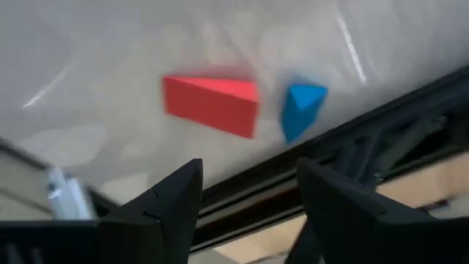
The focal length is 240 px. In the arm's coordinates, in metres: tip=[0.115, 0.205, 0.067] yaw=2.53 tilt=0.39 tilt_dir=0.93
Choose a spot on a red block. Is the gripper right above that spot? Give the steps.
Red block: pixel (217, 102)
Going straight down, the gripper lands at: (251, 95)
Gap right in the image: about -0.023 m
Gap up in the image: about -0.006 m
Image right, in the arm's axes = (cos(yaw), sin(yaw)) = (cos(2.53), sin(2.53)) = (-0.819, 0.574)
Image up, in the arm's axes = (-sin(yaw), cos(yaw)) = (-0.574, -0.819)
Move = gap right * image right + gap up * image up = -0.023 * (-0.819, 0.574) + (-0.006) * (-0.574, -0.819) = (0.022, -0.008) m
New position = tip + move = (0.115, 0.205) + (0.022, -0.008) = (0.137, 0.197) m
Distance to move = sqrt(0.022^2 + (-0.008)^2) = 0.023 m
Lined up (within 0.02 m)? 0.023 >= 0.02, so no
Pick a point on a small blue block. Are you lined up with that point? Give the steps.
Small blue block: pixel (305, 95)
Going straight down, the gripper lands at: (251, 95)
Gap right in the image: about 0.036 m
Gap up in the image: about -0.003 m
Image right, in the arm's axes = (cos(yaw), sin(yaw)) = (cos(2.53), sin(2.53)) = (-0.819, 0.574)
Image up, in the arm's axes = (-sin(yaw), cos(yaw)) = (-0.574, -0.819)
Move = gap right * image right + gap up * image up = 0.036 * (-0.819, 0.574) + (-0.003) * (-0.574, -0.819) = (-0.028, 0.023) m
New position = tip + move = (0.115, 0.205) + (-0.028, 0.023) = (0.087, 0.228) m
Distance to move = sqrt((-0.028)^2 + 0.023^2) = 0.036 m
Lined up (within 0.02 m)? 0.036 >= 0.02, so no
